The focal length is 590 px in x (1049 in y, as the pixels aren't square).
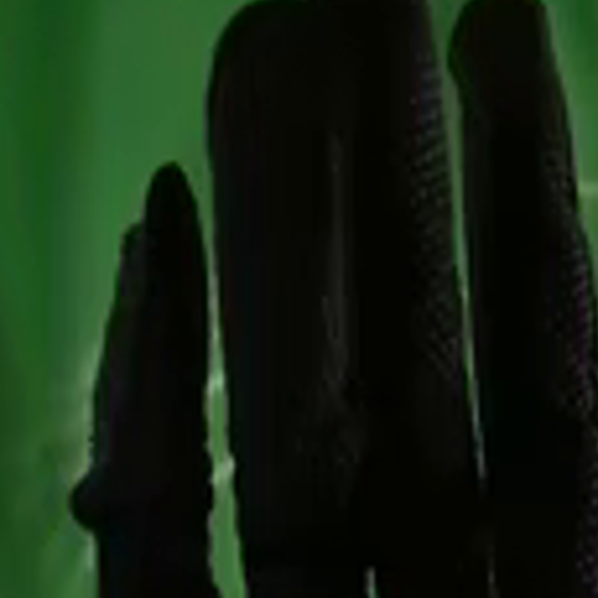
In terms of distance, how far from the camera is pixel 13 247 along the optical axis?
1286 mm

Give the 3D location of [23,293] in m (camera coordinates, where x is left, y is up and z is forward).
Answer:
(0.561, 0.003, 1.294)

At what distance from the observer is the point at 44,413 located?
1314 millimetres

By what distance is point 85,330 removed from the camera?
130.8 centimetres

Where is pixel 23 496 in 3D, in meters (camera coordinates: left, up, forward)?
(0.583, -0.241, 1.323)

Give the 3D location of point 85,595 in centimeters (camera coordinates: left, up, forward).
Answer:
(46.8, -37.3, 134.9)

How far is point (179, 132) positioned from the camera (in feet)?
4.235

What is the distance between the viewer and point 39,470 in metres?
1.322

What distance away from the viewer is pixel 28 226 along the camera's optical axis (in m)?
1.285

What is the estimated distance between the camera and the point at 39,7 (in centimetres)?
125.6

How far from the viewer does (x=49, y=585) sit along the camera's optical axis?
1.341 metres

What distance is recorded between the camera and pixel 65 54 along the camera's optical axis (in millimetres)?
1265

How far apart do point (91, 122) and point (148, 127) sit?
0.366 ft
